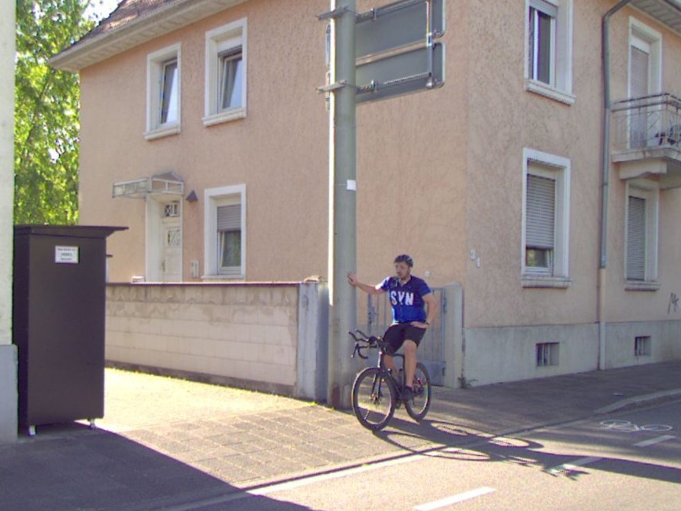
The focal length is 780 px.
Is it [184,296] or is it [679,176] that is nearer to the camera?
[184,296]

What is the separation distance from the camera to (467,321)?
12612mm

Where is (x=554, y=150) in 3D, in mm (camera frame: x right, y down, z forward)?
(3667, -1755, 14683)

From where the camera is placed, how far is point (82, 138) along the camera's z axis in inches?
796

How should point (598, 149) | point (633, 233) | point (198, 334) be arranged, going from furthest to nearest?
point (633, 233)
point (598, 149)
point (198, 334)

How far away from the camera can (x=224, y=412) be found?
340 inches

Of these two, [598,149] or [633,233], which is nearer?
[598,149]

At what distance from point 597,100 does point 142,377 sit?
400 inches

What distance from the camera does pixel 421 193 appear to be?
1324 cm

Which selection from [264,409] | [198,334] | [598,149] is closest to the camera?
[264,409]

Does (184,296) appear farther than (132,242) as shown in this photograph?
No

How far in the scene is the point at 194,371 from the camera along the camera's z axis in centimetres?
1154

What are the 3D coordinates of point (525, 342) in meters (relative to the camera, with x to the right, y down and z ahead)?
(3.03, 1.42, 13.82)

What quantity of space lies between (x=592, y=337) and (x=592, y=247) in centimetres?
164

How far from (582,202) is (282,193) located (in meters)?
5.56

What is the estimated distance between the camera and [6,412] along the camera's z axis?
666 cm

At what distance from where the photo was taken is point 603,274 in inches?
637

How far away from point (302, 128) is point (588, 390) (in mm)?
6620

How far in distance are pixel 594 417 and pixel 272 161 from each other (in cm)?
762

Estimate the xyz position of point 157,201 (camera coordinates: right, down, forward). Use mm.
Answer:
(-4350, -1264, 18197)

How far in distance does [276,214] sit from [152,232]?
4.25 m

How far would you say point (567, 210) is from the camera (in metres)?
15.2

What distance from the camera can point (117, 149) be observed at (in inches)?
751
